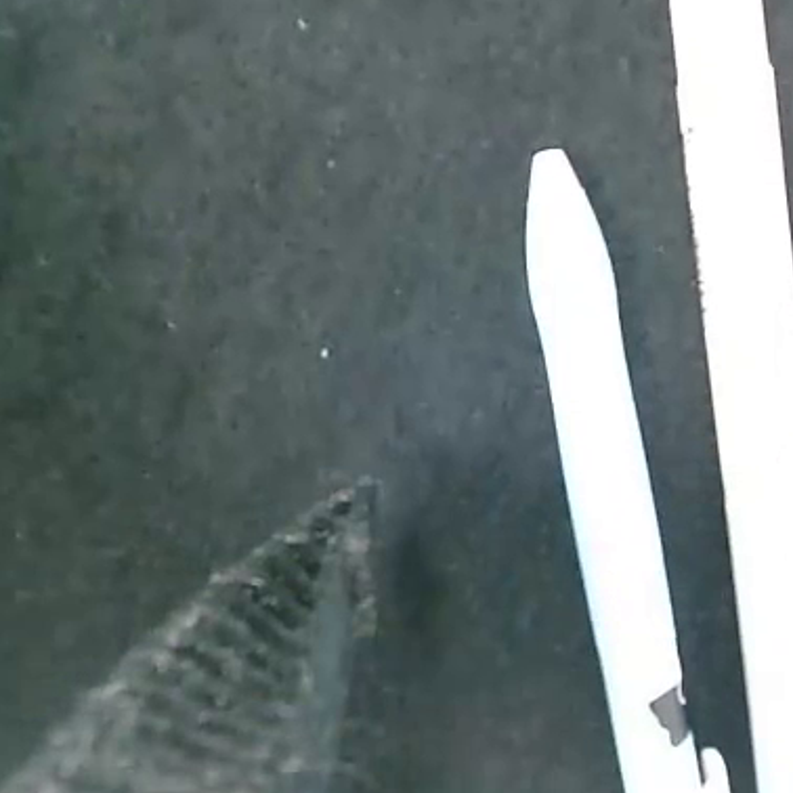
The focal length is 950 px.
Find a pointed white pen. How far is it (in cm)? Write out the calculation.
Pixel: (596, 468)
Edges: (575, 538), (657, 523)
Size in pixels = sqrt((657 - 575)^2 + (538 - 523)^2) = 83 px
Physical size: about 1.2 cm
Distance from the camera = focal length * physical size / size in pixels = 950 * 1.2 / 83 = 13.7 cm
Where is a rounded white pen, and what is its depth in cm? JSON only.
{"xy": [749, 319], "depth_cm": 13.5}
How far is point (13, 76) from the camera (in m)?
0.129
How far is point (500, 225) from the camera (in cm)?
13.4
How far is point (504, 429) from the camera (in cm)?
13.7
